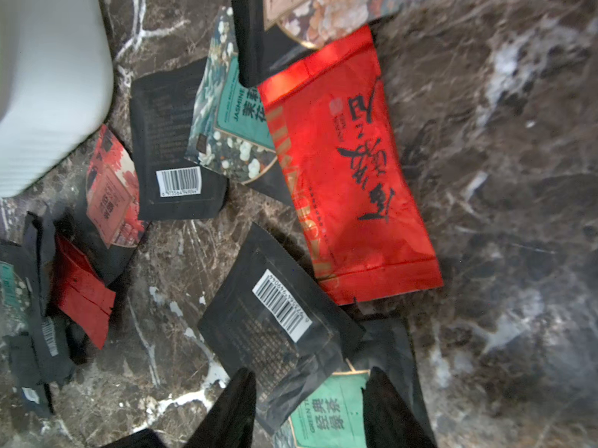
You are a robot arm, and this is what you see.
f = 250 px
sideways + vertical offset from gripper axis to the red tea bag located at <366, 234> 2 centimetres right / 4 centimetres up
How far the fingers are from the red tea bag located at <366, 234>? 6 centimetres
